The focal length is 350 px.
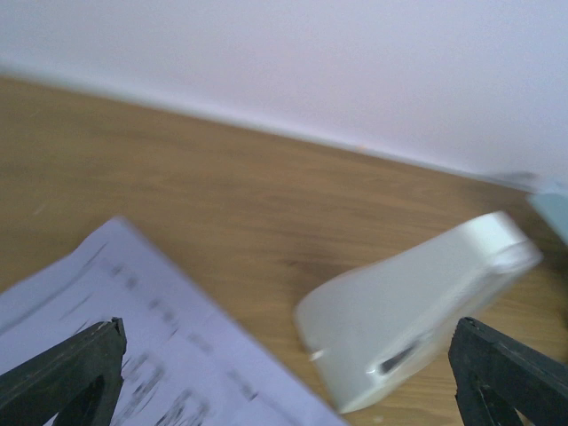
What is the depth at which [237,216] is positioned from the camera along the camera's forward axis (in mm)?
401

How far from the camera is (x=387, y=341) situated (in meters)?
0.247

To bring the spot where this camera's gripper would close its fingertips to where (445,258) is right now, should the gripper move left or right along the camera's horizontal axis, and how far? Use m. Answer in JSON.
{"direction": "right", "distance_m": 0.097}

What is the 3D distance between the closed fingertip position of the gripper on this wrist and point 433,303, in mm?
154

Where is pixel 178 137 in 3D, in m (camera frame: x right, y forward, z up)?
(-0.134, 0.447, 0.102)

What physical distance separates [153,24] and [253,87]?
0.144 meters

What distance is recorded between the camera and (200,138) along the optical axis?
1.504 feet

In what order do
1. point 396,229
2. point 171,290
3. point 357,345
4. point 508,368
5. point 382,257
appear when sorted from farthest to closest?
point 396,229
point 382,257
point 171,290
point 357,345
point 508,368

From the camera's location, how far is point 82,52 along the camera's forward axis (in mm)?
435

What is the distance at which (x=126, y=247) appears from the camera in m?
0.328

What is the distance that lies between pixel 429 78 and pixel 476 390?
1.617 feet

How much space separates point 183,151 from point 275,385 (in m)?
0.290

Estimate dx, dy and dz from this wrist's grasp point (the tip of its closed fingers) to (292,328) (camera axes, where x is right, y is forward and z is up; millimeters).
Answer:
(9, 244, -75)

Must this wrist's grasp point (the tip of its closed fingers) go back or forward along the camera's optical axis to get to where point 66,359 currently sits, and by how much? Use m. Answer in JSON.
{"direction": "back", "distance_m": 0.024}

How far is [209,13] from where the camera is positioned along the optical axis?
407mm

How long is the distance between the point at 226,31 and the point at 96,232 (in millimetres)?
283

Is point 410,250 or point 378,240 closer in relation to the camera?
point 410,250

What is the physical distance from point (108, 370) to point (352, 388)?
24.3 centimetres

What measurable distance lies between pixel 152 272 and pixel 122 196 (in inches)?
3.85

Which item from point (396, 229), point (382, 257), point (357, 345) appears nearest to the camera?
point (357, 345)

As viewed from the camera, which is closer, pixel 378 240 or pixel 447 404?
pixel 447 404

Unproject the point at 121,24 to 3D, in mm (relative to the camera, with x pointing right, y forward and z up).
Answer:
(-193, 412, 230)

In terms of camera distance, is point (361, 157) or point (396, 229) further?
point (361, 157)

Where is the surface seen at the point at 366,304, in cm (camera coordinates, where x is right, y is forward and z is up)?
(6.2, 26.0, -6.6)

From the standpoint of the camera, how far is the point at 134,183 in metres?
0.383

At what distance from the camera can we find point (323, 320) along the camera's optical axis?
304mm

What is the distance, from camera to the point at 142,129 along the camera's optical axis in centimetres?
43.6
